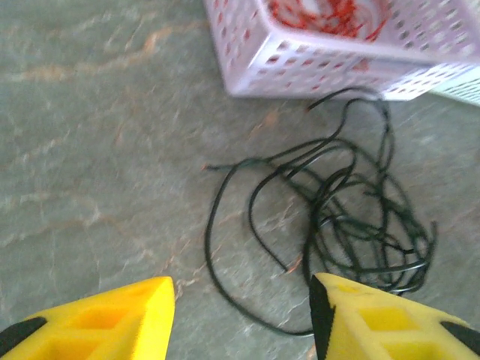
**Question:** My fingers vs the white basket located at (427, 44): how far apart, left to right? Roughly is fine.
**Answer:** Right: 204 mm.

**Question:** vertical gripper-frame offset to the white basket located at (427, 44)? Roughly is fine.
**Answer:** Up: 67 mm.

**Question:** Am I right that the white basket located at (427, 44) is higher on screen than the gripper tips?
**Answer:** Yes.

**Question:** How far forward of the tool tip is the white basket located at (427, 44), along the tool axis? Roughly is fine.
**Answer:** 286 mm.

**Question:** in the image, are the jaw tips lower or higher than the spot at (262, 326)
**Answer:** Higher.

